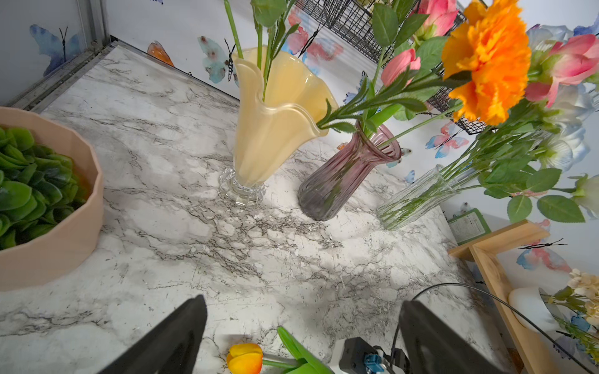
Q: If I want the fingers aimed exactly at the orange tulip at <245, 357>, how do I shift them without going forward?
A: Shift 2.5 inches to the left and 7.0 inches down.
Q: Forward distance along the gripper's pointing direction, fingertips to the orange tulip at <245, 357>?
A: 2.8 inches.
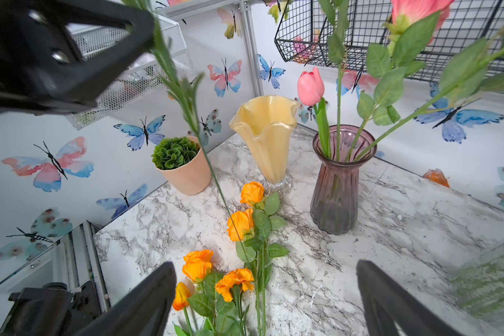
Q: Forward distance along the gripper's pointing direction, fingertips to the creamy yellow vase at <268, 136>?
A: 11.1 inches.
